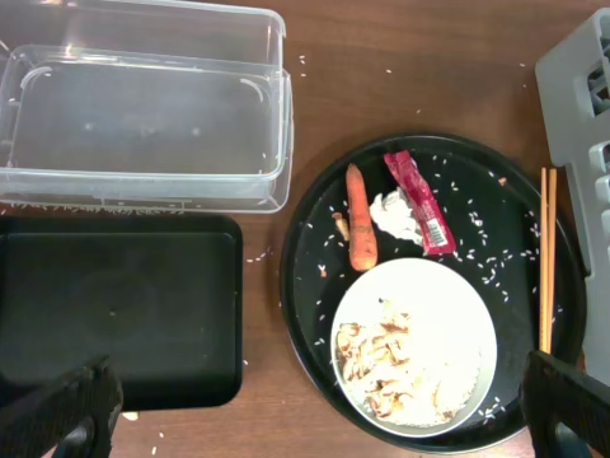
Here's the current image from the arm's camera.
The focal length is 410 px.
- the point at (544, 252) camera distance (inches): 19.1
- d(the point at (291, 276), the point at (192, 406)) (inches): 6.4
- depth of the point at (38, 107) (inches): 18.8
- the point at (304, 47) camera distance (inches): 21.2
- the point at (192, 406) vs the point at (482, 54) closest: point at (192, 406)
- the point at (291, 276) depth estimate (inches): 18.0
